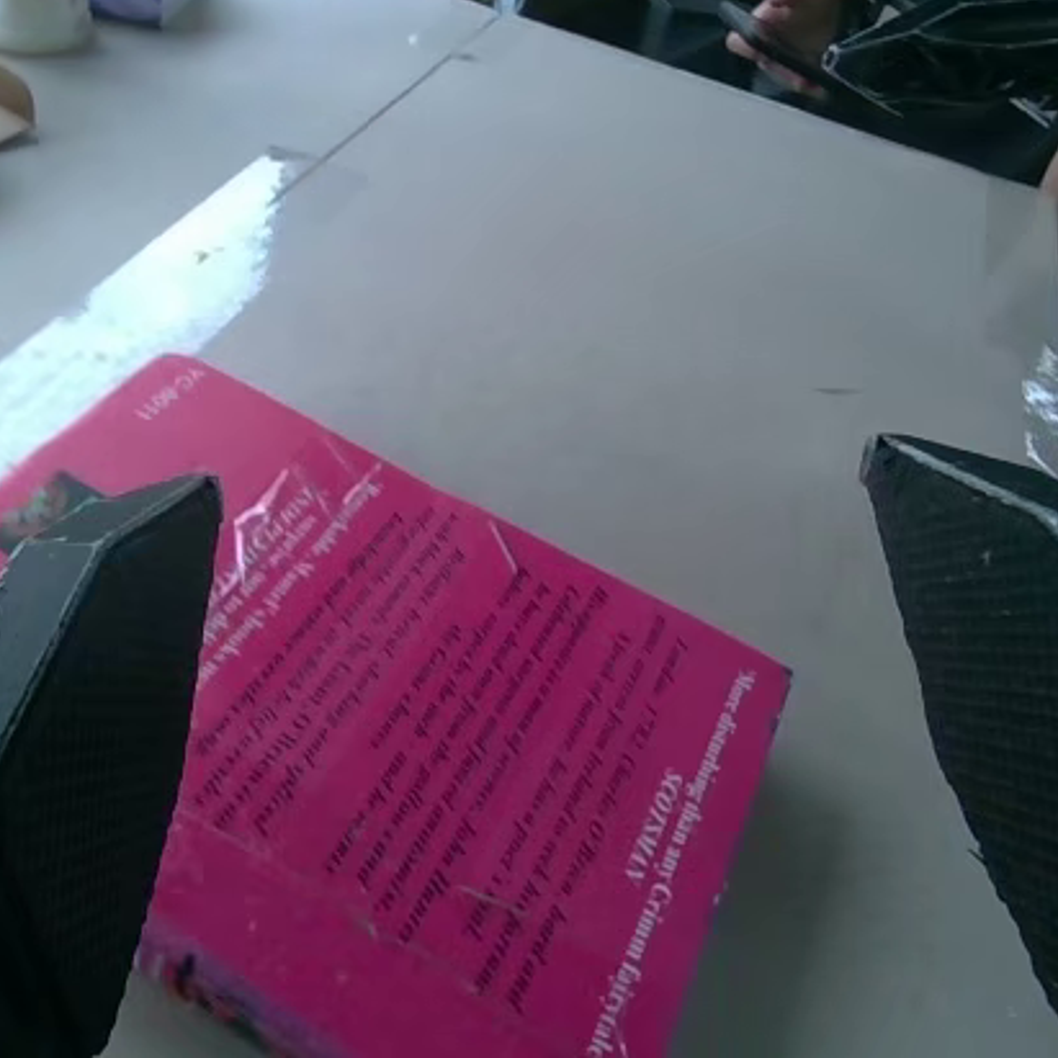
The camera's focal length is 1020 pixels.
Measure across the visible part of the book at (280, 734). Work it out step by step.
Actual size ≈ 13.5 cm
Edges: (154, 978), (413, 477)
Size in the image = √((413 − 154)² + (978 − 477)²) = 564 px
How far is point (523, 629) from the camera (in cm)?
24.0
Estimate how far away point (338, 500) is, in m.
0.265
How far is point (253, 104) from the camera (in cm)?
54.1
